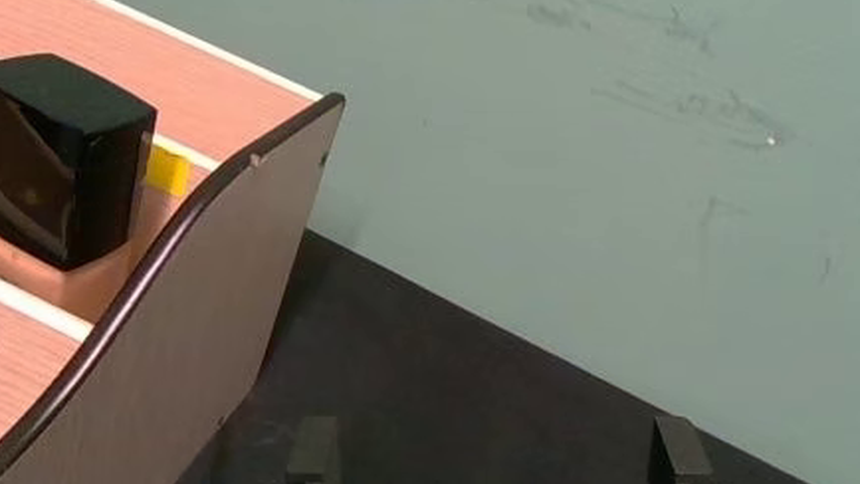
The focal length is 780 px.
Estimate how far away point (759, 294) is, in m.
0.394
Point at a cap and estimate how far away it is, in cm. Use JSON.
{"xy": [56, 139], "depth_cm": 17.9}
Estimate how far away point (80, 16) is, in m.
0.278
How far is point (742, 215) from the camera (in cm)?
38.3
